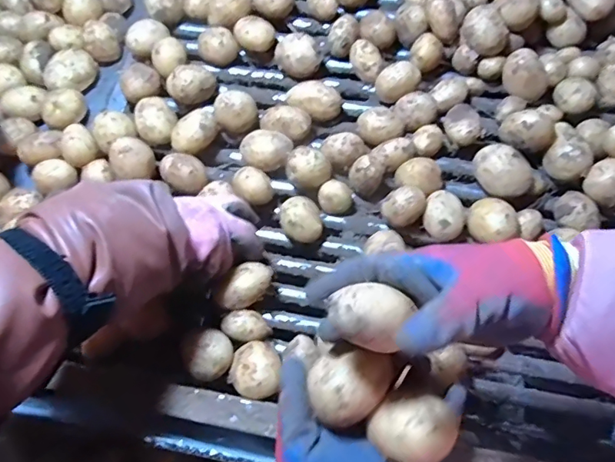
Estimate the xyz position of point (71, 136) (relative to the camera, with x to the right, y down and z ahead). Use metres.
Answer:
(-0.266, -0.106, 0.545)

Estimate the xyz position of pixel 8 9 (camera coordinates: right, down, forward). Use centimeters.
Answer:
(-41.6, -30.7, 67.3)

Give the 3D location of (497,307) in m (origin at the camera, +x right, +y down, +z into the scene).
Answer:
(0.113, 0.046, 0.290)

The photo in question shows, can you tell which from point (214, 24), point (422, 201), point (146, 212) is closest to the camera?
point (146, 212)

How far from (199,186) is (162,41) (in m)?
0.201

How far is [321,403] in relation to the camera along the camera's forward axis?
349 mm

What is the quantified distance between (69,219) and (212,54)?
355 millimetres

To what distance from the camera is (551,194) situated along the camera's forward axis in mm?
563

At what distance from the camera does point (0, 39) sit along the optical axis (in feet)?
2.057

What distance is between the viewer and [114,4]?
0.655 m

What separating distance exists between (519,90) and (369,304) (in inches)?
15.93

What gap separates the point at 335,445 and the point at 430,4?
1.651ft

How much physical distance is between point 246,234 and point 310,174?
0.102 meters

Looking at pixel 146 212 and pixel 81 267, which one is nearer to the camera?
pixel 81 267

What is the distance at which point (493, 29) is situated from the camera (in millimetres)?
566

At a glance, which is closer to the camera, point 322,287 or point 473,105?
point 322,287

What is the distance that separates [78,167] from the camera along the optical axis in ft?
1.828

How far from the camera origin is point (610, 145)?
52.7 cm

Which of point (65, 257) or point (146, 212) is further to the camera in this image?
point (146, 212)

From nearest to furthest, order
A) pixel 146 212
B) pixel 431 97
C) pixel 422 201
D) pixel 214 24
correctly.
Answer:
pixel 146 212
pixel 422 201
pixel 431 97
pixel 214 24

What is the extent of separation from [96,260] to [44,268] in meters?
0.034

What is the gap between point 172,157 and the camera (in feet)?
1.777

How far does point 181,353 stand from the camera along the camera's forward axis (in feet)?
1.569
